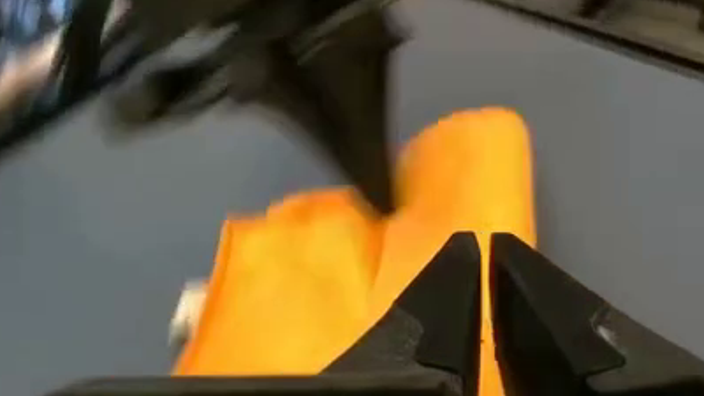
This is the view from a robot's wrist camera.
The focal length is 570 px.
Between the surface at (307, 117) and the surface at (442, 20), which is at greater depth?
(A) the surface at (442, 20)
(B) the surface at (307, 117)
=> (A)
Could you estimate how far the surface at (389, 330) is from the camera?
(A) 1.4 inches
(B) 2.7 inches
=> (B)
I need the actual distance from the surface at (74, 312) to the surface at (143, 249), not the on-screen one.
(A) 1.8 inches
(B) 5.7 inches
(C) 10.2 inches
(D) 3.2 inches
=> (A)
